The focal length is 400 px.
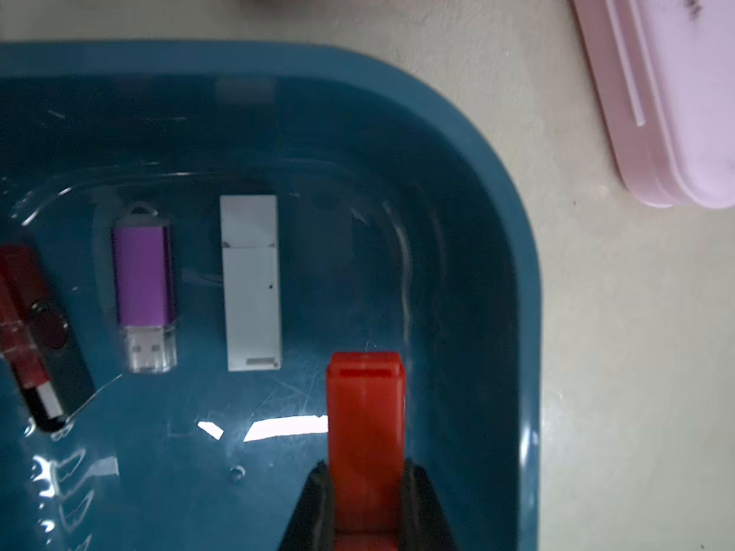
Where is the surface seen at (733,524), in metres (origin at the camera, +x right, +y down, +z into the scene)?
(0.164, 0.104, 0.179)

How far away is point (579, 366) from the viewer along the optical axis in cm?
15.8

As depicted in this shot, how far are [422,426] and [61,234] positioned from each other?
0.453 ft

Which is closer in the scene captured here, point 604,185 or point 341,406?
point 341,406

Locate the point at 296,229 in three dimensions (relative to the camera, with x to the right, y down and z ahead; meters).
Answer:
(-0.025, -0.015, 0.139)

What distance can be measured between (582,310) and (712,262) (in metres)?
0.056

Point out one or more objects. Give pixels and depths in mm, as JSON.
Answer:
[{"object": "dark teal storage box", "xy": [522, 284], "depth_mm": 84}, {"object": "red-and-black swivel drive", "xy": [28, 322], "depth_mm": 124}, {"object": "white drive", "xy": [250, 284], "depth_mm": 134}, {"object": "purple drive", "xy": [143, 279], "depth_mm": 131}, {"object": "orange-red usb flash drive", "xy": [365, 409], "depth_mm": 82}]

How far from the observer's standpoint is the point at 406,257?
5.56 inches

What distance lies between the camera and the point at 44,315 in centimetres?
12.8

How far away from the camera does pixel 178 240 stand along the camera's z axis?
0.136m

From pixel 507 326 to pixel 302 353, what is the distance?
81mm

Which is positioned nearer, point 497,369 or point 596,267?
point 497,369

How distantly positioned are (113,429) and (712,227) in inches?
9.22

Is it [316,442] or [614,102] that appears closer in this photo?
[614,102]

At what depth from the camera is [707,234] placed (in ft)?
0.501

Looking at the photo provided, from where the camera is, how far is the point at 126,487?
14.9 cm

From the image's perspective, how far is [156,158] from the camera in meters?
0.127

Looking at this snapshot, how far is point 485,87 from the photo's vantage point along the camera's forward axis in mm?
135
